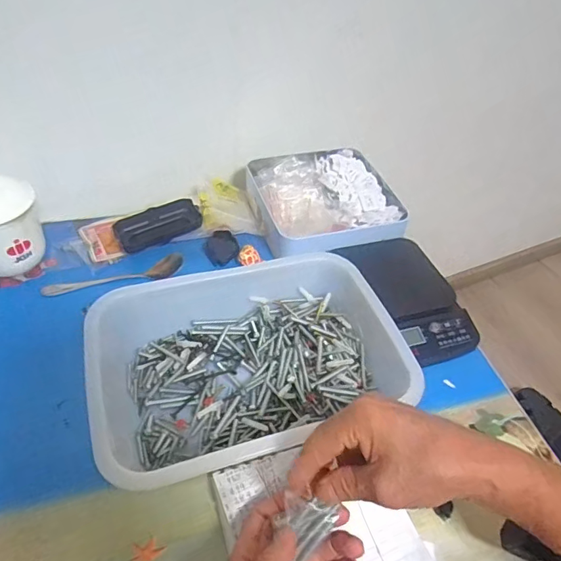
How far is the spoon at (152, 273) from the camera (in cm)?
56.7
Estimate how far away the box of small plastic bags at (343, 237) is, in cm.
66.8
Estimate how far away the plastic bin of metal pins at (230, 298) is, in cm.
46.9
